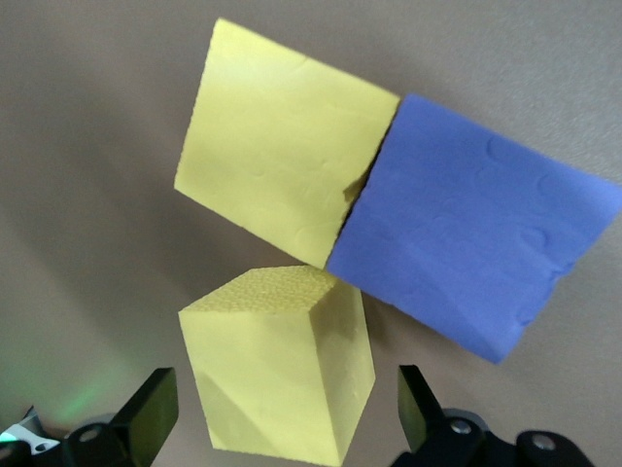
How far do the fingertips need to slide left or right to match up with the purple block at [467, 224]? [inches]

right 2.0 in

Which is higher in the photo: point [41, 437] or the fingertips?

the fingertips

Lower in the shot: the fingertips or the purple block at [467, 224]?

the fingertips

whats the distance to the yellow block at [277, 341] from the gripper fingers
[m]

0.040 m

